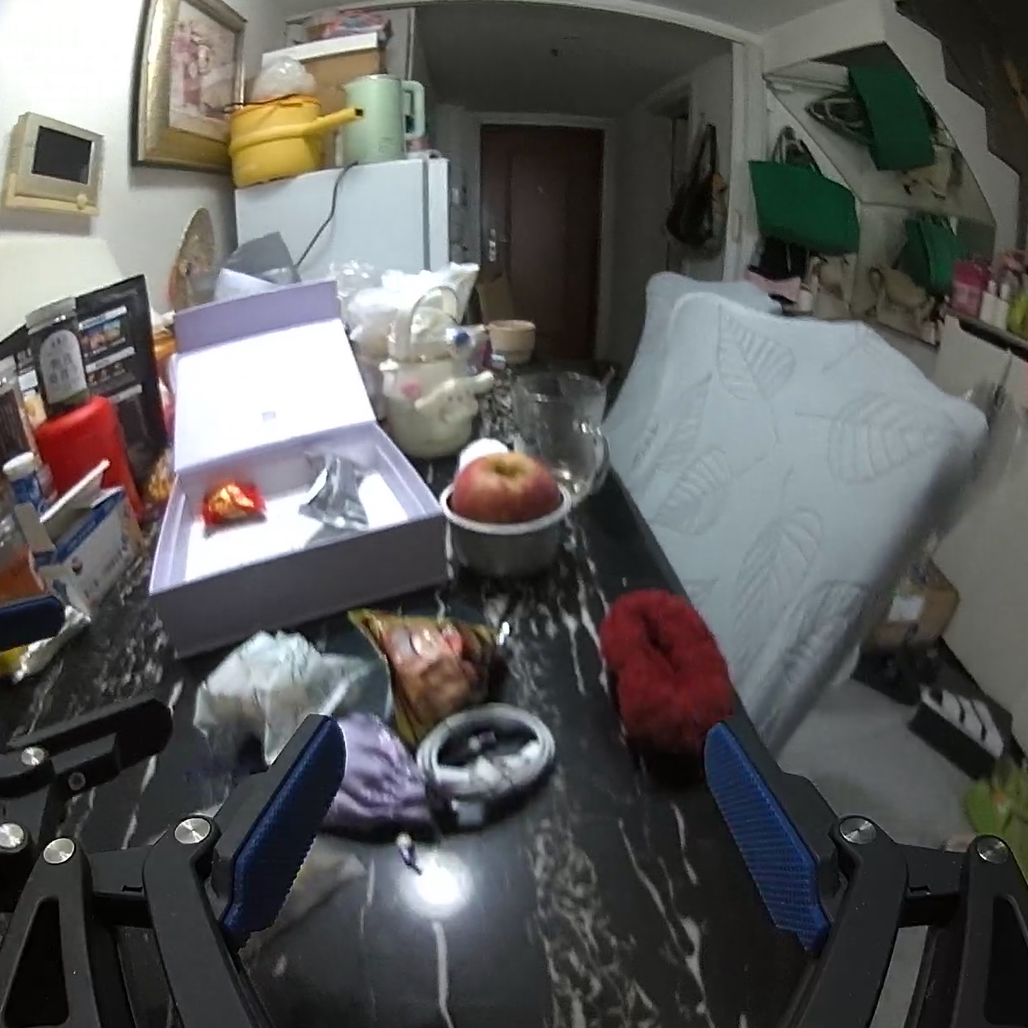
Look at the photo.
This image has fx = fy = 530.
To grasp the apple, what opening width is needed in cm? Answer: 7.5 cm
Find which of the apple and the lilac box lies farther from the camera. Answer: the lilac box
Quick one: depth of the metal bowl in cm? Answer: 36.7 cm
